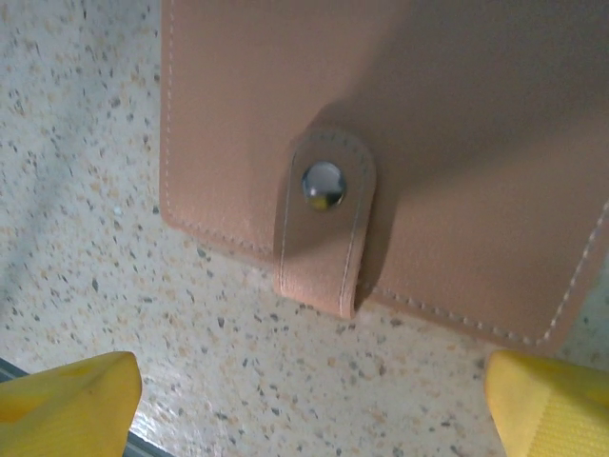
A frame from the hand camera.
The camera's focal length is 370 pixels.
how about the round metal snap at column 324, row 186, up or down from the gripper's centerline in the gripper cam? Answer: Up.
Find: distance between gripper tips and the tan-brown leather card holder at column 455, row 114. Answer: 6.7 centimeters.
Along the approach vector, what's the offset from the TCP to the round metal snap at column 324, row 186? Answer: 0.6 centimeters.
